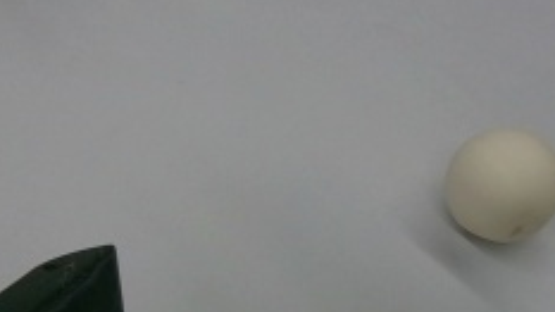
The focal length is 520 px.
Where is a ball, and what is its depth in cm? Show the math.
Pixel: (503, 184)
Edge pixels: (478, 237), (529, 135)
Size in pixels = sqrt((529 - 478)^2 + (237 - 135)^2) = 114 px
True size ≈ 3.8 cm
Depth = focal length * true size / size in pixels = 520 * 3.8 / 114 = 17.3 cm
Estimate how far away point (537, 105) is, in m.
0.235
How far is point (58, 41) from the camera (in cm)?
23.4
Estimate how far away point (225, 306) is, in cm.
16.8
